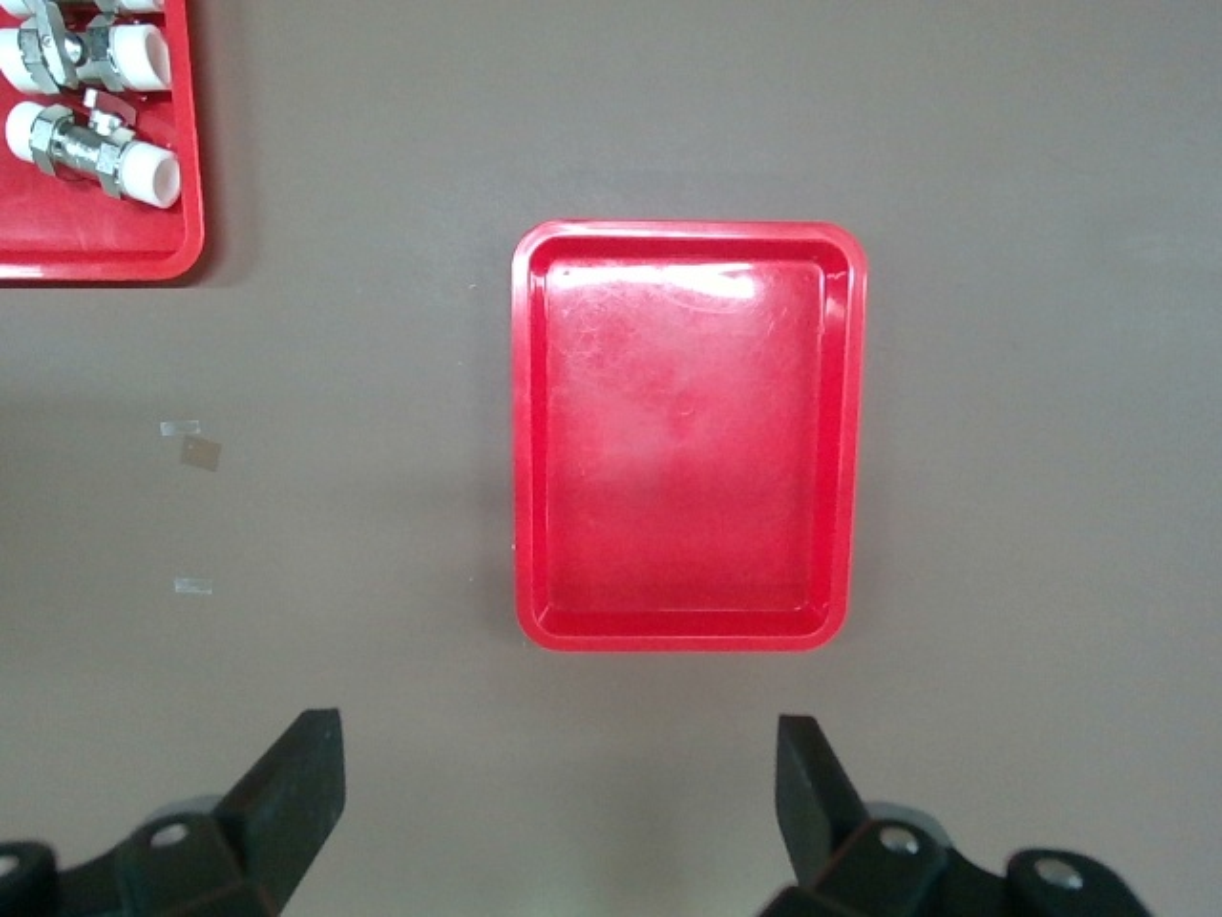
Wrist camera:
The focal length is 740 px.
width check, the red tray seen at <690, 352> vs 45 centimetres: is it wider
nope
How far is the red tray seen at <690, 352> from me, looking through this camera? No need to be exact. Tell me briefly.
The depth of the red tray seen at <690, 352> is 58 centimetres.
